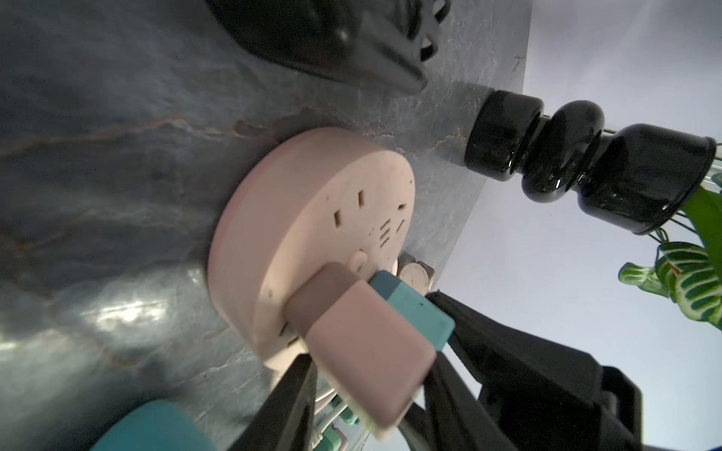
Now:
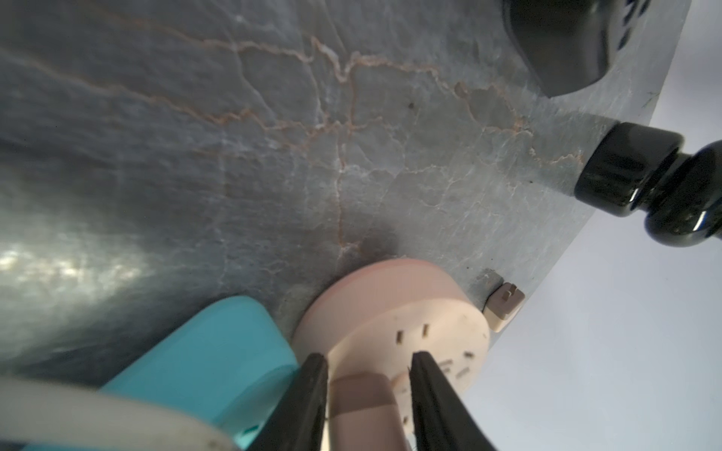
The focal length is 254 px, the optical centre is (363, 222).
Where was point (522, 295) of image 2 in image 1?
[434, 269]
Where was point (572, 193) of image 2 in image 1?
[463, 164]
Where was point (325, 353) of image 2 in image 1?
moved
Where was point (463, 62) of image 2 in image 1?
[235, 94]
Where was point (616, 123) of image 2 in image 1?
[491, 92]
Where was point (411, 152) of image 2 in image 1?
[201, 221]
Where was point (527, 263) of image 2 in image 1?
[436, 235]
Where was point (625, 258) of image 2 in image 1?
[519, 205]
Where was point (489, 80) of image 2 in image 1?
[297, 102]
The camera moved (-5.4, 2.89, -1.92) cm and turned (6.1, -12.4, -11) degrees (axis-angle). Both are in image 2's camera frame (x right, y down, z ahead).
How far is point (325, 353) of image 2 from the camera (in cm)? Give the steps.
In image 1: it moved, so can't triangulate
Depth ≈ 9.1 cm
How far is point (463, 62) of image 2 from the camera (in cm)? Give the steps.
In image 1: (235, 94)
Lens distortion: small, but non-square pixels can throw off triangulation
Depth ≈ 10.2 cm
